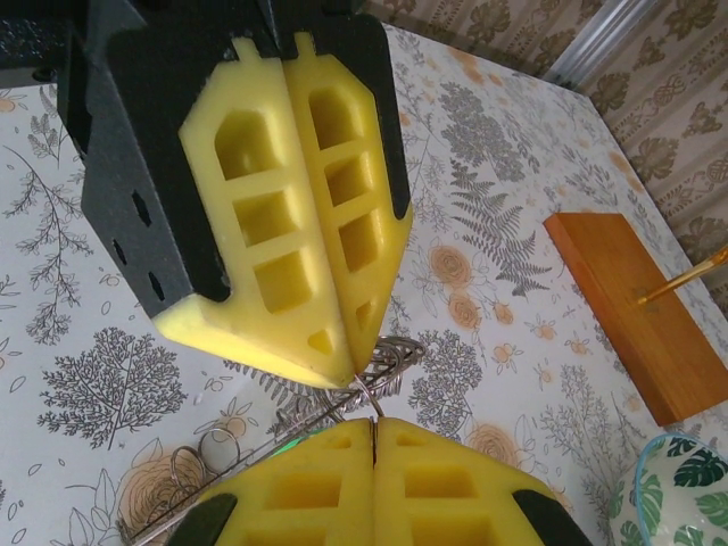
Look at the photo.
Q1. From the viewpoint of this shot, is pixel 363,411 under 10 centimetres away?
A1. no

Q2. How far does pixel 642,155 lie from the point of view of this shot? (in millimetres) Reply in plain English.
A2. Pixel 642,155 has a depth from the camera of 635 millimetres.

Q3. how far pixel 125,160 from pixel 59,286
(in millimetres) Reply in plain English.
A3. Measured point to point, pixel 125,160 and pixel 59,286 are 212 millimetres apart.

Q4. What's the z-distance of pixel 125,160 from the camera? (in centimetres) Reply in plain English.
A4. Pixel 125,160 appears at a camera distance of 6.4 centimetres.

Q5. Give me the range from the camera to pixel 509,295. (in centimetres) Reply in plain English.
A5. Along the camera's viewing axis, pixel 509,295 is 37.6 centimetres out.

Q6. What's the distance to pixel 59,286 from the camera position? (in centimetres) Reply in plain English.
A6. Seen from the camera, pixel 59,286 lies at a depth of 23.2 centimetres.

